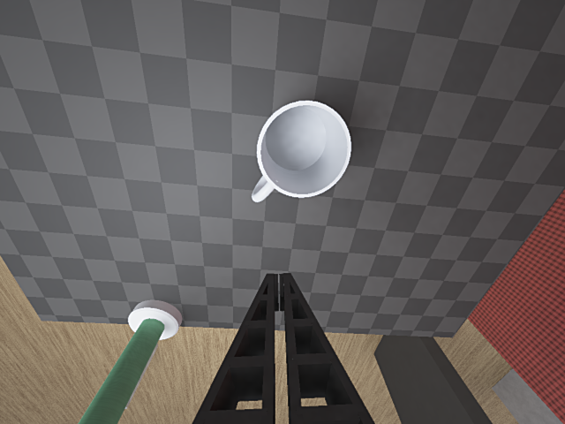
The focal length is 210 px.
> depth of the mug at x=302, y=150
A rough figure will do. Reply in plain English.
Somewhere near 26 cm.
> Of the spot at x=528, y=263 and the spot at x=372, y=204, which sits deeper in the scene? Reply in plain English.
That would be the spot at x=528, y=263.
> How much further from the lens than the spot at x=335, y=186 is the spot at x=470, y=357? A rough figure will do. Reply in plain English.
It's 156 cm deeper.
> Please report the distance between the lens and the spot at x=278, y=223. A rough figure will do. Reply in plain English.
Close to 32 cm.
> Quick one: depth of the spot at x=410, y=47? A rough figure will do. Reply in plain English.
Looks like 22 cm.
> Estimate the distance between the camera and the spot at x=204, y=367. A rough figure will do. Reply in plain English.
That's 182 cm.
